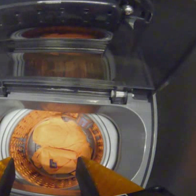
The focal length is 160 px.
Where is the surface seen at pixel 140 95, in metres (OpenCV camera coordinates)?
(0.074, -0.005, 0.261)

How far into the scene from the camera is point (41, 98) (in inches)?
9.24

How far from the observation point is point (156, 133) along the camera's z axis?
0.245 meters

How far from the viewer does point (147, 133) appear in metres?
0.244

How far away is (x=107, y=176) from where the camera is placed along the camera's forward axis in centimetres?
11.7

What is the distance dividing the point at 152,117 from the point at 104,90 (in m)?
0.098

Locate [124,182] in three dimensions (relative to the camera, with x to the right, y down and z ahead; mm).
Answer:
(27, 75, 106)

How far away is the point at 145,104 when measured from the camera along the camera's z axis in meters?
0.258

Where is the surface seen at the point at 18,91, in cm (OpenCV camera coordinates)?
(-13.1, -1.4, 23.5)

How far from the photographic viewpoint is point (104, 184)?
10.2cm

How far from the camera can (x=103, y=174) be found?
0.120 m

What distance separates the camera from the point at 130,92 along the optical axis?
0.255 m

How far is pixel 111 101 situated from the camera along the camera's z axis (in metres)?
0.247
